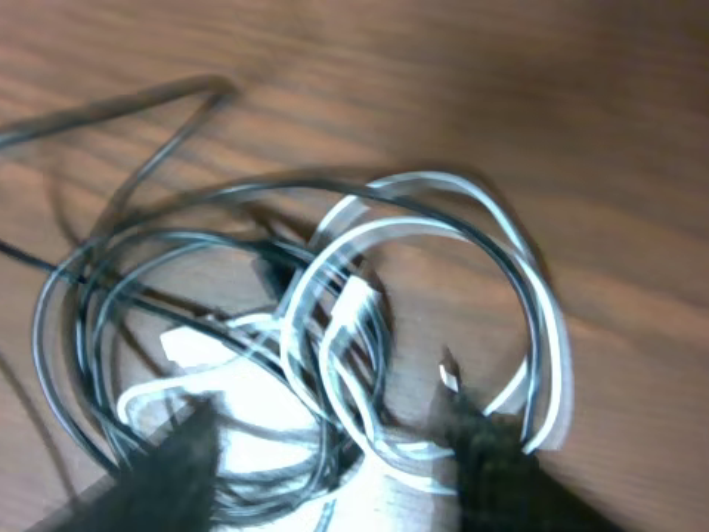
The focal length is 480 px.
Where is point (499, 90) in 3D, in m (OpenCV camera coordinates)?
(0.055, -0.066, 0.184)

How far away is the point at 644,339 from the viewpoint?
189mm

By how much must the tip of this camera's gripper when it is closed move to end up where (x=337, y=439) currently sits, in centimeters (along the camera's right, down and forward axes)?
(-0.1, 3.8, 10.6)

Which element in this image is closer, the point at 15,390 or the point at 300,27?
the point at 300,27

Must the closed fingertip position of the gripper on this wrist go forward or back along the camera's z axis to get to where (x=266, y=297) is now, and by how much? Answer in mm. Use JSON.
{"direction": "forward", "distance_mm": 104}

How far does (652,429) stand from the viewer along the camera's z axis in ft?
0.63

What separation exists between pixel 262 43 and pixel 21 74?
109mm

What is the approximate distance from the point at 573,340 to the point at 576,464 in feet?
0.17

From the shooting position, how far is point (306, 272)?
0.641 feet

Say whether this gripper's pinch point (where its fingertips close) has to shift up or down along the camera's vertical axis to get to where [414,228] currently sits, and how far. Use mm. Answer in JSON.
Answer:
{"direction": "up", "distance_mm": 49}

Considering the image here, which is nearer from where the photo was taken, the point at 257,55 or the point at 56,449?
the point at 257,55

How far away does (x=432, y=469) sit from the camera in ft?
0.65

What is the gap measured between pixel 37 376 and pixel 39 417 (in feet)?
0.07

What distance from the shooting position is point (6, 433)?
0.21m

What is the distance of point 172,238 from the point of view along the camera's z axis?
19.9cm

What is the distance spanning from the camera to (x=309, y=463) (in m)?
0.20

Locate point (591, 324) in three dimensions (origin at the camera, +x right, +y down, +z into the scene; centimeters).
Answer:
(9.1, 2.2, 19.0)

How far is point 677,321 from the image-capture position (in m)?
0.19

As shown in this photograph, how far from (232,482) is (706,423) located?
0.19m

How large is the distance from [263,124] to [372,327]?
0.09 metres

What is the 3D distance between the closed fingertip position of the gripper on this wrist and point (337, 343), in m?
0.10

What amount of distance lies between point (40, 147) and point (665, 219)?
256 mm

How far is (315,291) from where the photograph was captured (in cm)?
19.6

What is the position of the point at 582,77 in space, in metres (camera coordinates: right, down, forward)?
(0.084, -0.070, 0.182)
